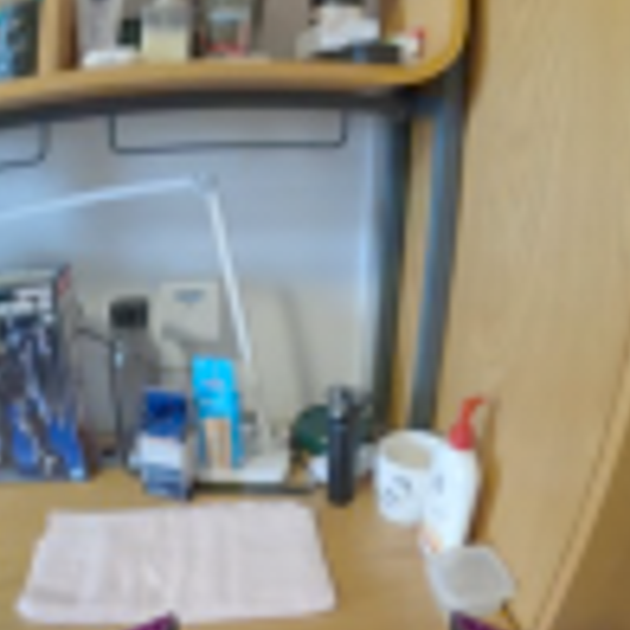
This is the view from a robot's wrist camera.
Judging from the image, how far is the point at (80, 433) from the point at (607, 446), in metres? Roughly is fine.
Roughly 0.65 m in a straight line.
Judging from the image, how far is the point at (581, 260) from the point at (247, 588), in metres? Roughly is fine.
Roughly 0.47 m in a straight line.
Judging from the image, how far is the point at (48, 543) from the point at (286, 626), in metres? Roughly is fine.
Roughly 0.32 m in a straight line.
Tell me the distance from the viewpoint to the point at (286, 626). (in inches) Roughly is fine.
Around 20 in.
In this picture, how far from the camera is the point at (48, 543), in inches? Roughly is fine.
Its depth is about 24 in.
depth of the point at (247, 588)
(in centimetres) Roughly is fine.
Around 56 cm.
